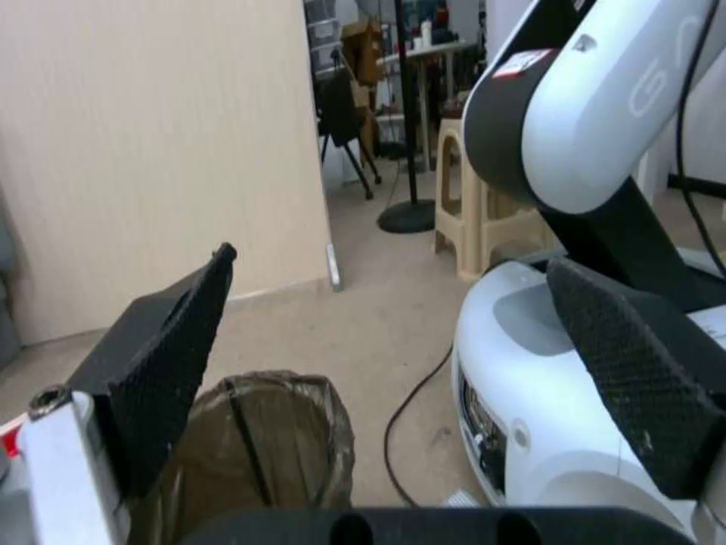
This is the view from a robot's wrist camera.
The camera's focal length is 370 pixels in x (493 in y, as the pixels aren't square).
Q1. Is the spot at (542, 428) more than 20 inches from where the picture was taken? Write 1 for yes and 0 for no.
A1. 0

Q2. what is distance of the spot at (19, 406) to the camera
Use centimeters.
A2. roughly 104.4 centimeters

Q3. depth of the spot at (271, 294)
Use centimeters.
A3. roughly 142.1 centimeters

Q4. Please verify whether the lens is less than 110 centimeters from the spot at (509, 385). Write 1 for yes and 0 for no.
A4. 1

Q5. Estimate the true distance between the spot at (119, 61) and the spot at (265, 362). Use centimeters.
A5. roughly 90.1 centimeters

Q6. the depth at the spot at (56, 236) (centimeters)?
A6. roughly 128.4 centimeters

